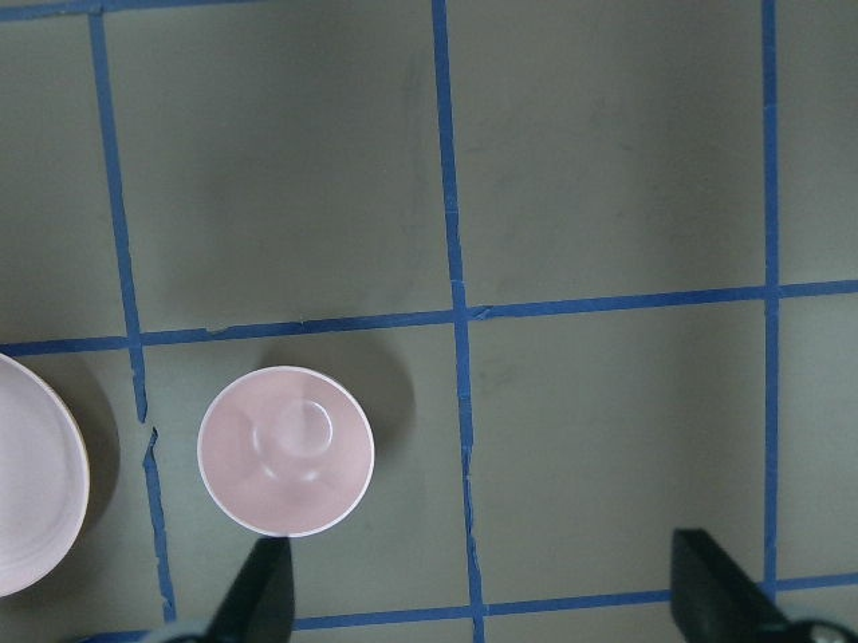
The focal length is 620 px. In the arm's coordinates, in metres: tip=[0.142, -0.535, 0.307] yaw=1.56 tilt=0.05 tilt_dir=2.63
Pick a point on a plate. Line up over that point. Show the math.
Plate: pixel (43, 452)
Where the gripper would land: (441, 376)
Error right in the picture: about -0.301 m
Error up in the picture: about -0.049 m
Picture right, in the arm's axes = (cos(yaw), sin(yaw)) = (cos(1.56), sin(1.56)) = (0.011, 1.000)
Picture up, in the arm's axes = (-sin(yaw), cos(yaw)) = (-1.000, 0.011)
Move = error right * picture right + error up * picture up = -0.301 * (0.011, 1.000) + (-0.049) * (-1.000, 0.011) = (0.046, -0.302) m
Goal = tip + move = (0.142, -0.535) + (0.046, -0.302) = (0.188, -0.837) m
Length of the move = sqrt(0.046^2 + (-0.302)^2) = 0.305 m
Already lined up (within 0.02 m)? 0.305 >= 0.02, so no
